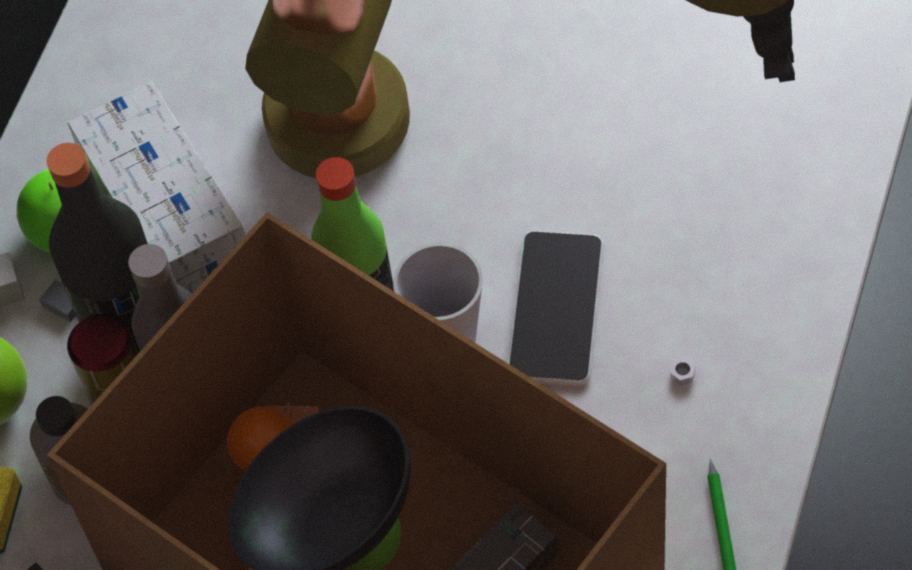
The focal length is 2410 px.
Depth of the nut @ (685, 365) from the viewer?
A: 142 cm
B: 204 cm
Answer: B
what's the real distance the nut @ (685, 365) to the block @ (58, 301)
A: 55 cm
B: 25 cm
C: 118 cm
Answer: A
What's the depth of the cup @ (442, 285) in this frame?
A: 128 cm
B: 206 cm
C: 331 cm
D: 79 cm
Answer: B
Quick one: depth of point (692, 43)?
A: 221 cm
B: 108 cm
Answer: A
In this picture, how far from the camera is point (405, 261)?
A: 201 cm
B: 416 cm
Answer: A
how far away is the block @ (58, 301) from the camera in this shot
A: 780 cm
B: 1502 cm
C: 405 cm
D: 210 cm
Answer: D
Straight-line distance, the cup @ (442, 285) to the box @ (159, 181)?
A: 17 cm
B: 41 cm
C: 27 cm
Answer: C
